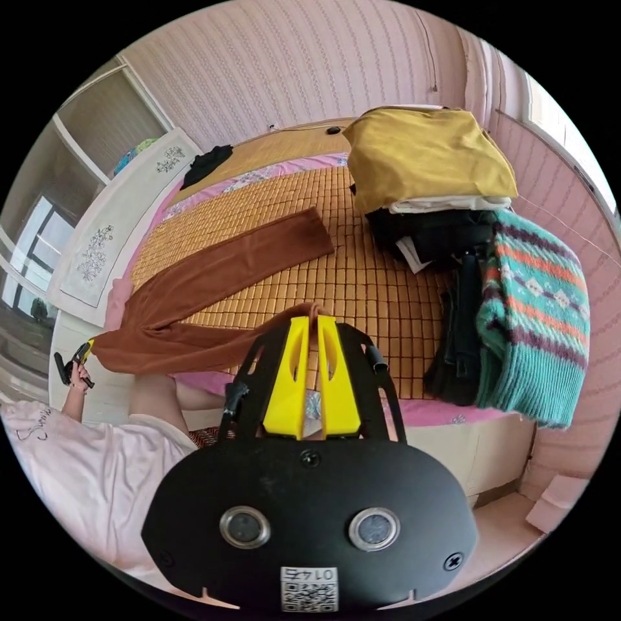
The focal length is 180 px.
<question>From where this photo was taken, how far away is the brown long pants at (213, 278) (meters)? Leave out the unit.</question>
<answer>0.554</answer>
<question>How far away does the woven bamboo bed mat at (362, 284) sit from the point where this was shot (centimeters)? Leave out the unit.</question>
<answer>42.9</answer>
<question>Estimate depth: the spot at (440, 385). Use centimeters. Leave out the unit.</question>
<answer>28.4</answer>
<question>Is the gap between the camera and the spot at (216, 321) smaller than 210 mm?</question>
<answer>no</answer>
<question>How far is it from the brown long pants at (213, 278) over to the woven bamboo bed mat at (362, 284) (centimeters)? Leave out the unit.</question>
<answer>47.6</answer>
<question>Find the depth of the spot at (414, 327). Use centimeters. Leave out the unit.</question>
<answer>36.5</answer>
